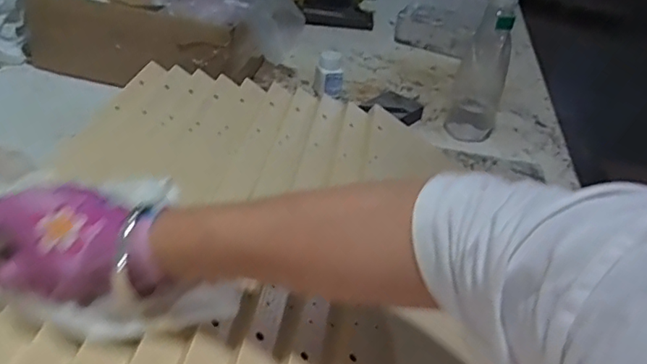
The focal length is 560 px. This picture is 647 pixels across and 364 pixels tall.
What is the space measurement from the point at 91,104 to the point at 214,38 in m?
0.198

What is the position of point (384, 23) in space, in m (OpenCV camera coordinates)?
(0.147, -0.380, 1.342)

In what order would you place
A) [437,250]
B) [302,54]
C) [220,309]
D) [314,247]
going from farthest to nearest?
[302,54] > [220,309] > [314,247] > [437,250]

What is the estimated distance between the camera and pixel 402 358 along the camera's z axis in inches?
15.98

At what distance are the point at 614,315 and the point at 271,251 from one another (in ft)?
0.639

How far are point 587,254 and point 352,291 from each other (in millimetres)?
150

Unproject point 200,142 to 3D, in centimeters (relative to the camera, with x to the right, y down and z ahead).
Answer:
(-12.9, -4.1, 58.3)

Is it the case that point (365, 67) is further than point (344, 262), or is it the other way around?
point (365, 67)

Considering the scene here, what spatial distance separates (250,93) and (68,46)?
387 mm

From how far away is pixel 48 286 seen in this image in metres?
0.344

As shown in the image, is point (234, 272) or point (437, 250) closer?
point (437, 250)

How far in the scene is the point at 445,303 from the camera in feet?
1.025

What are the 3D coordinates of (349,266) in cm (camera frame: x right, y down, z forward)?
(1.6, 5.1, 34.1)

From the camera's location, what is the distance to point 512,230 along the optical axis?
27.3 centimetres

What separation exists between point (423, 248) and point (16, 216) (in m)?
0.245

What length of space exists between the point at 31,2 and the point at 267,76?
0.393 m

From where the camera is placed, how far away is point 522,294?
257 mm

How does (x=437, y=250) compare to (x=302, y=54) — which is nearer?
(x=437, y=250)

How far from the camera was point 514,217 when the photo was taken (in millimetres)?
281

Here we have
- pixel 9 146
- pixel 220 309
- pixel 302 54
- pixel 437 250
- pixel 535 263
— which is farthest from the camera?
pixel 302 54

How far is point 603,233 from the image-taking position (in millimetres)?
237

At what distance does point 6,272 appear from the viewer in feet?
1.163

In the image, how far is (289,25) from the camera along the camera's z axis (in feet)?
3.112
